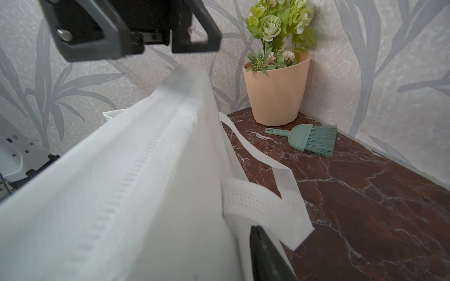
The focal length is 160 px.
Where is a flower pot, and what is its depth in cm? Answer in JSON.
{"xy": [276, 92], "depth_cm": 46.1}
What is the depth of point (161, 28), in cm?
18.6
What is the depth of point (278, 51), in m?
0.464
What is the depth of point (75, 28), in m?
0.116
